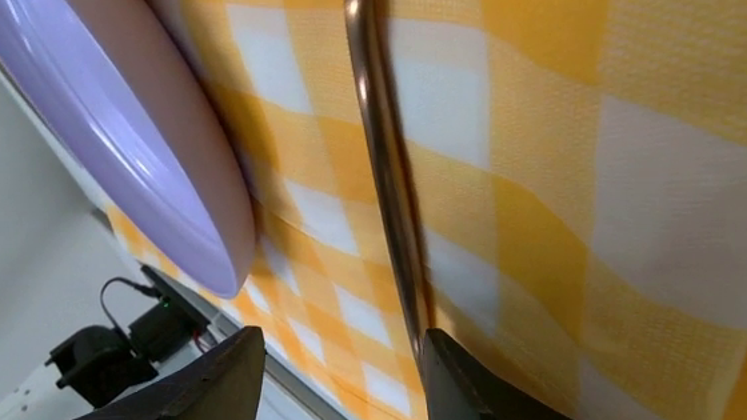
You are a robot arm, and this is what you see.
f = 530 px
side offset from the jaws to the spoon handle at [378, 155] ... 0.9 centimeters right.
end effector approach offset of the spoon handle at [378, 155] ... 1.2 centimeters.
